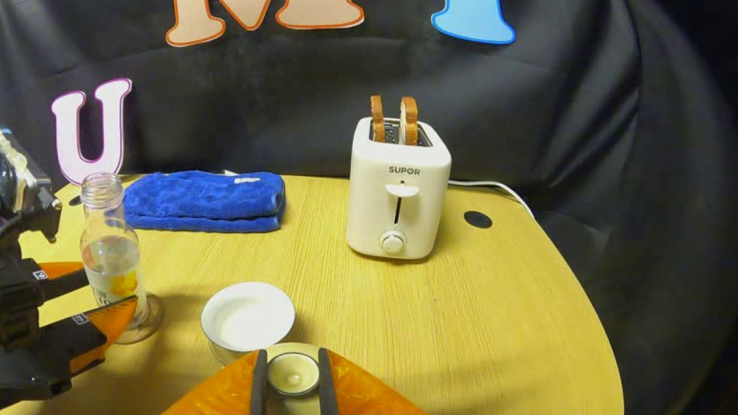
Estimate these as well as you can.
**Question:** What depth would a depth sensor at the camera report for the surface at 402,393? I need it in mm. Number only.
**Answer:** 239

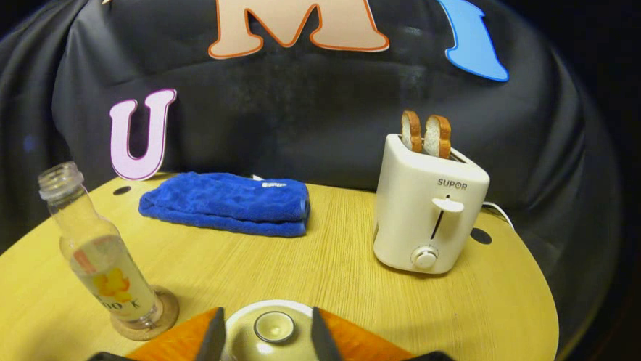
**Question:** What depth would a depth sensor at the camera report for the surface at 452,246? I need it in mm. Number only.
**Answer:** 250

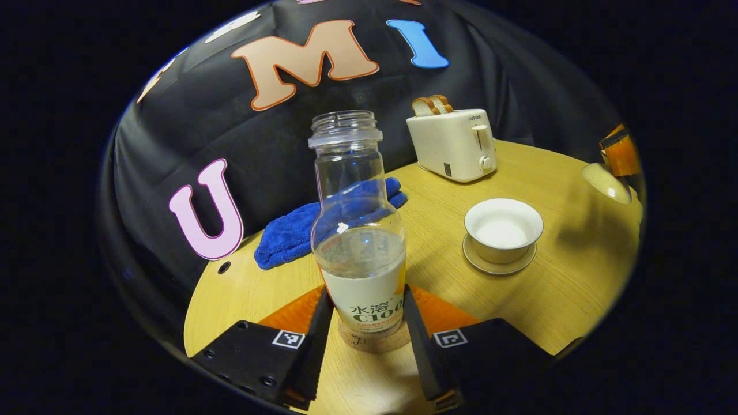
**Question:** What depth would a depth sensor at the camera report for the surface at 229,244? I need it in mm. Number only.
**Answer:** 400

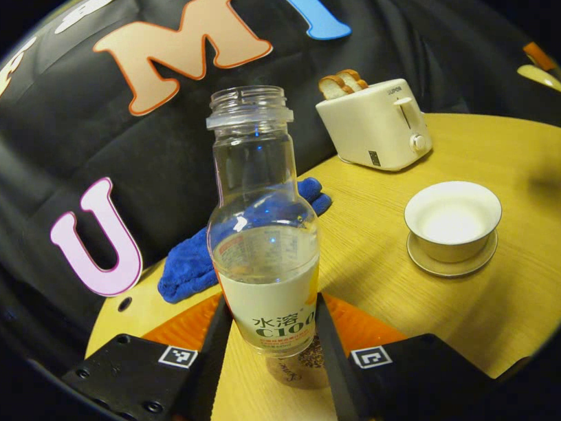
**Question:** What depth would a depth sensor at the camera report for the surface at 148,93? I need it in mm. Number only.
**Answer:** 336

